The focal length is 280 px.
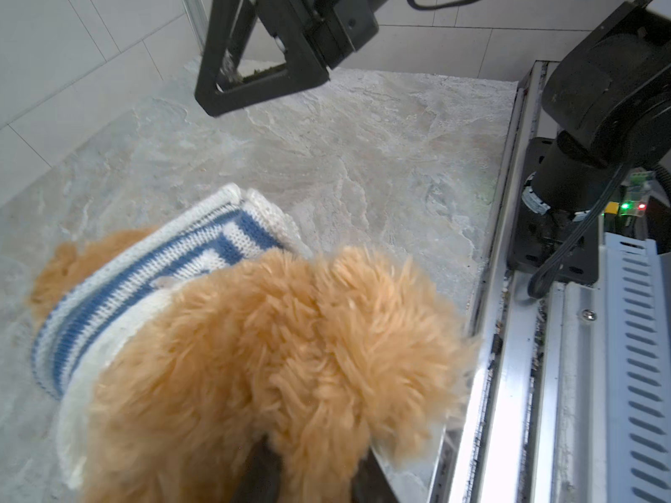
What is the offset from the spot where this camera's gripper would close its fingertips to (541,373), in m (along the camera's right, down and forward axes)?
(0.177, 0.038, 0.151)

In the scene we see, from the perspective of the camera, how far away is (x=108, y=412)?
0.257ft

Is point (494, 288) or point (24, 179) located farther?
point (24, 179)

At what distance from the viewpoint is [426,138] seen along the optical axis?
0.44m

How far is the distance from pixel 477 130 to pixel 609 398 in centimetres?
34.1

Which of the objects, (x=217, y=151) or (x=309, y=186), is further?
(x=217, y=151)

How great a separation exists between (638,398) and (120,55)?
898mm

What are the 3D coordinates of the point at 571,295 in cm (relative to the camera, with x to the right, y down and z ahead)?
(21.4, 3.8, 27.5)

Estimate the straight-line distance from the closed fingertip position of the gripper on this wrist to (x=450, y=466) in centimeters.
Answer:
17.7

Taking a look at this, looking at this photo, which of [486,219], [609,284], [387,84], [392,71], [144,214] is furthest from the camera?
[392,71]

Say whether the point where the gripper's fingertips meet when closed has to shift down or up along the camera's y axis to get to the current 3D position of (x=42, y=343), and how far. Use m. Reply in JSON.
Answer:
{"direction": "up", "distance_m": 0.020}

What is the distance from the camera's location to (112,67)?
56.0 centimetres

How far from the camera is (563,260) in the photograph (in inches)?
11.33

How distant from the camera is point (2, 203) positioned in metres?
0.45

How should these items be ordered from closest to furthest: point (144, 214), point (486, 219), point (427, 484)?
point (427, 484) → point (486, 219) → point (144, 214)

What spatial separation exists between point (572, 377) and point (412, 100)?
1.386ft

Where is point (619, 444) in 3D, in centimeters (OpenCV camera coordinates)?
(20.0, 12.8, 21.0)

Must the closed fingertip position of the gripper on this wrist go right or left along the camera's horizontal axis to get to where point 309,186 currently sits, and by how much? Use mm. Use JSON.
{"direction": "left", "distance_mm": 30}

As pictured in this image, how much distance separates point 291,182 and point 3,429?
1.285 feet

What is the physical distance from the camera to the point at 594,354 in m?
0.25

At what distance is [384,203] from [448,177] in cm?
9.4

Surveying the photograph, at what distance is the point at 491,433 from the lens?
0.718ft

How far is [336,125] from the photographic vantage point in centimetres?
47.4

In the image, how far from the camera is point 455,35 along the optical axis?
0.54m

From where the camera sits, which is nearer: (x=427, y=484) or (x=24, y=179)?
(x=427, y=484)

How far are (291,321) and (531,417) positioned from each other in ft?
0.77

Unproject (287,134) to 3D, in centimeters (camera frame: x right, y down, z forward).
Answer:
(-8.3, -17.9, 47.0)
